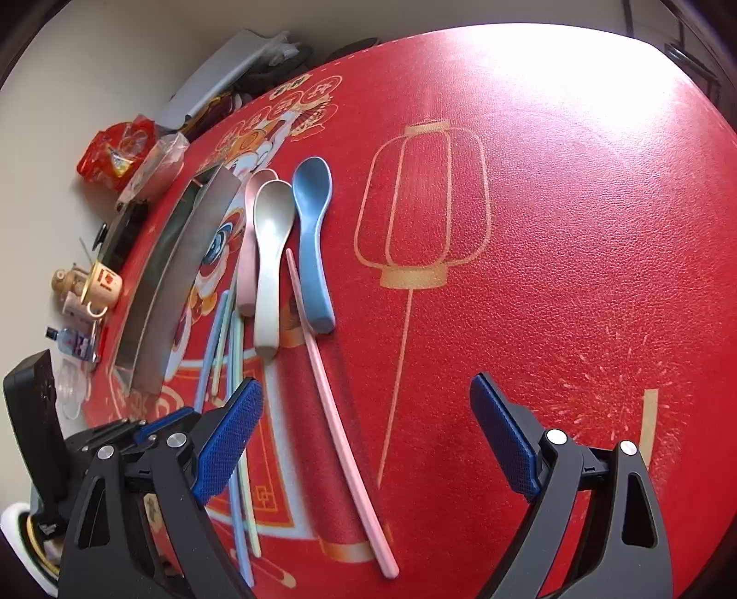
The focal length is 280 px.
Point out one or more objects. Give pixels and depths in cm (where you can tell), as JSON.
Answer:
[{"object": "little bottle", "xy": [71, 341]}, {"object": "red snack bag", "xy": [116, 152]}, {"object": "plastic-wrapped bowl", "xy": [155, 171], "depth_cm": 43.1}, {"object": "pink chopstick", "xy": [336, 442], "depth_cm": 13.6}]

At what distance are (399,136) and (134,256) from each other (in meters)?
0.592

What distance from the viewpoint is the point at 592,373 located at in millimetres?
97

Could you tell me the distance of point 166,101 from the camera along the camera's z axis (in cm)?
67.4

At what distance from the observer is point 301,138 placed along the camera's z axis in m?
0.280

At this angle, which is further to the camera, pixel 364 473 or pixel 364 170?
pixel 364 170

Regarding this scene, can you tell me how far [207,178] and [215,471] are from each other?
361 mm

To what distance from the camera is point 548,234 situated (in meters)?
0.128

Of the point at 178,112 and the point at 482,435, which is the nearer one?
the point at 482,435

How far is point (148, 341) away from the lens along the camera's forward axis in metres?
0.222

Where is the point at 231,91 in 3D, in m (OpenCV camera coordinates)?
(-0.463, -0.750, 0.703)

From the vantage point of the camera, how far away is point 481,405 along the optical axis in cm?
9.8

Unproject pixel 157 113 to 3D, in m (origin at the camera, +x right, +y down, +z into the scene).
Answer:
(-0.780, -0.729, 0.671)

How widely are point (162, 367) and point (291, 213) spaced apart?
0.209 metres

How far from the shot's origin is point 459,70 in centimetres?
21.6

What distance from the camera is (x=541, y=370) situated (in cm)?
11.0

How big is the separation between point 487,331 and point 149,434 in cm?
23.8

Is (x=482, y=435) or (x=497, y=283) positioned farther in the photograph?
(x=497, y=283)
